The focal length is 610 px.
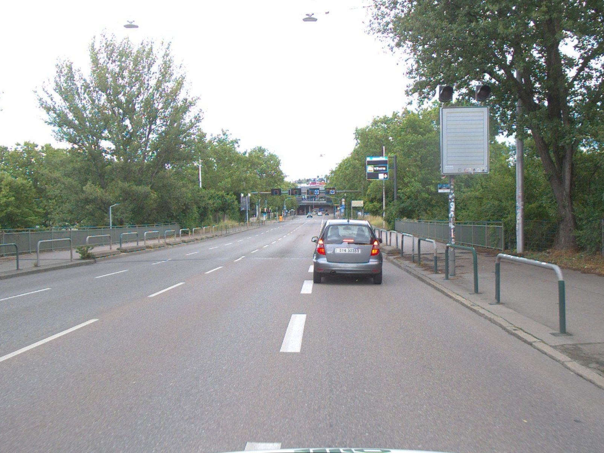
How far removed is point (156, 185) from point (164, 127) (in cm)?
837

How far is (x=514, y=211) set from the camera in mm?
24466

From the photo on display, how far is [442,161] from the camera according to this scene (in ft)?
52.0

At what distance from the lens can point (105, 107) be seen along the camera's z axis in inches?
2061

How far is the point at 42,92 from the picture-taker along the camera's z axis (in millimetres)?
52545

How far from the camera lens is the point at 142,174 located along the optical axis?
55.8m

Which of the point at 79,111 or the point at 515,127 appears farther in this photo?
the point at 79,111

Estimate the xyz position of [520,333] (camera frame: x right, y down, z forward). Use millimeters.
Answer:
(2998, 1397, 8327)

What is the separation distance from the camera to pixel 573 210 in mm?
20492

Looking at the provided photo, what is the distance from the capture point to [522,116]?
63.0 feet

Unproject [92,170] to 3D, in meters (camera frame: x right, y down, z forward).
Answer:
(-19.15, -4.87, 55.93)

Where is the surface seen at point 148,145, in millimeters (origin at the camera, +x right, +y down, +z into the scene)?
(-14296, -7149, 56946)

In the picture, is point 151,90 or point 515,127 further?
point 151,90

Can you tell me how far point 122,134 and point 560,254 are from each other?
134 feet

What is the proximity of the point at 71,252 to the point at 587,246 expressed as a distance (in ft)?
78.7

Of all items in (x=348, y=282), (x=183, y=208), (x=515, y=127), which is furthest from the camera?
(x=183, y=208)

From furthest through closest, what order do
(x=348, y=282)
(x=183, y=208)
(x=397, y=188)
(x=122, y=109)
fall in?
(x=397, y=188) > (x=183, y=208) > (x=122, y=109) > (x=348, y=282)

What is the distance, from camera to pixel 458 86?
2245 centimetres

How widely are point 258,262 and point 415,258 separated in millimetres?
5855

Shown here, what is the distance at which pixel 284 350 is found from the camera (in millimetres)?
7237

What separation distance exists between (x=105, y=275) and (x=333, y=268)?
816 cm

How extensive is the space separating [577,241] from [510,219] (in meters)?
3.82
